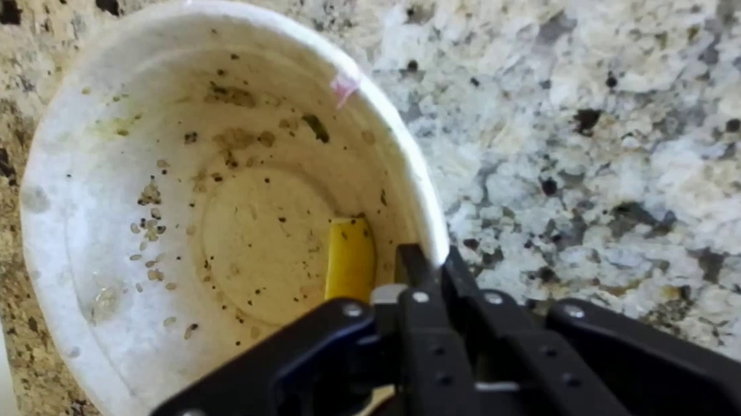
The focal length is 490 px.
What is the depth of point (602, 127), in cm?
18.7
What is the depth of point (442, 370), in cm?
9.1
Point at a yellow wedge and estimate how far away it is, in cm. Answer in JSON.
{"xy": [348, 262], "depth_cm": 21.3}
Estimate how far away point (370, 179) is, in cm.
20.6
